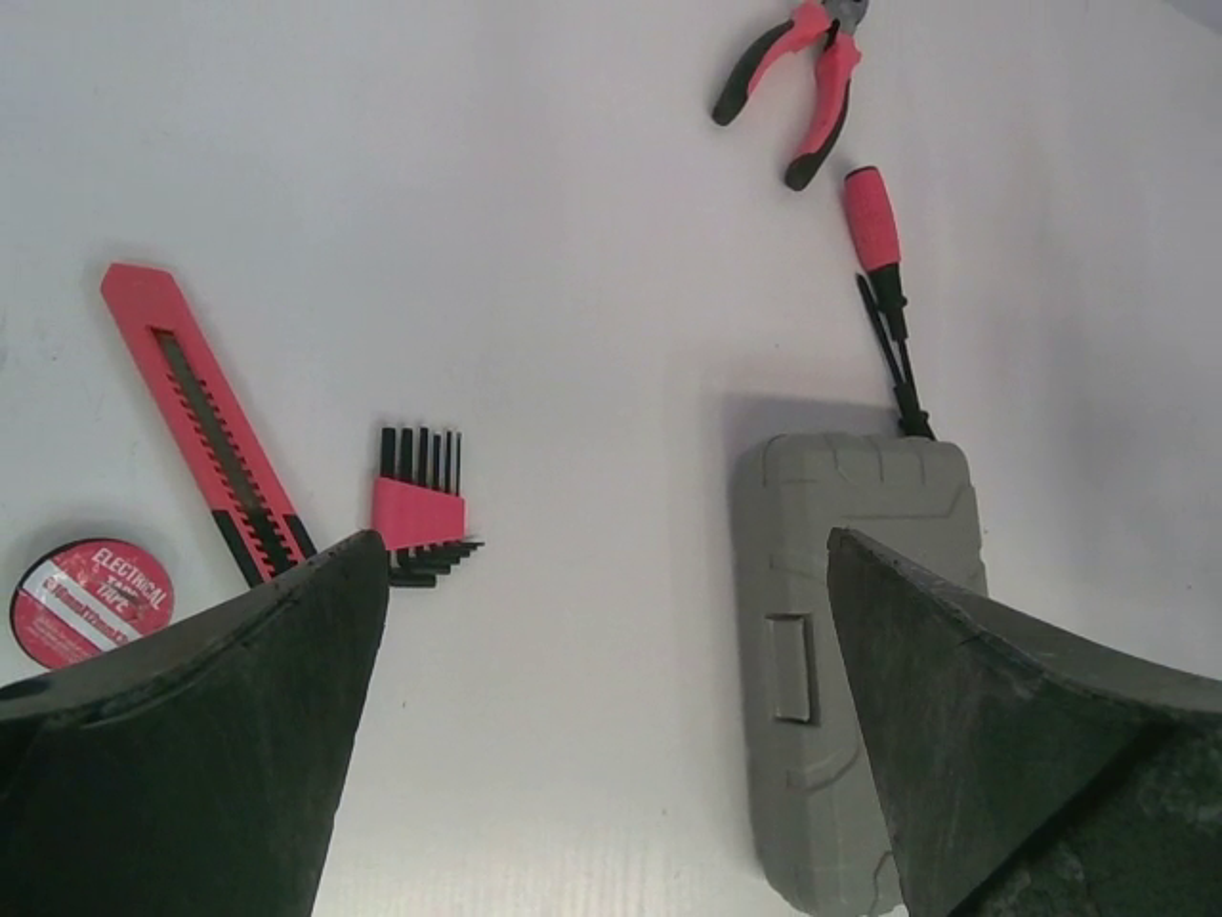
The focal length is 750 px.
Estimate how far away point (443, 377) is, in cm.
30.4
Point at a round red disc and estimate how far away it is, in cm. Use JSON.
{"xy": [100, 593], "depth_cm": 23.2}
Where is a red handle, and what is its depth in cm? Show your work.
Pixel: (867, 205)
Edge pixels: (859, 171), (882, 265)
Apparent size = sqrt((882 - 859)^2 + (265 - 171)^2) = 97 px
Physical size: about 5.3 cm
Distance from the camera = focal length * physical size / apparent size = 750 * 5.3 / 97 = 41.0 cm
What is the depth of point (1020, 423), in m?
0.451
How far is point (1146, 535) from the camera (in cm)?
48.6
